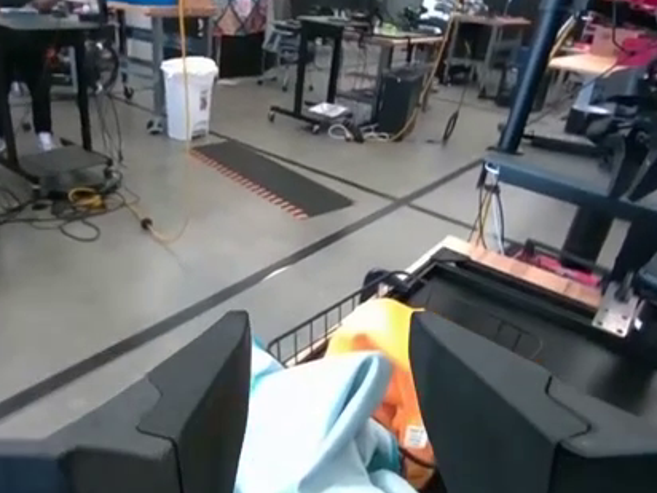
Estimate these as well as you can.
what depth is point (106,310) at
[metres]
2.18

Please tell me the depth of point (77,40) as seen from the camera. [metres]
2.90

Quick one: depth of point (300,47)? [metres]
5.10

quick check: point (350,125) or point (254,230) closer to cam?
point (254,230)

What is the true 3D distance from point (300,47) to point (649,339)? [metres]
4.80

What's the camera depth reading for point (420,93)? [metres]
5.36

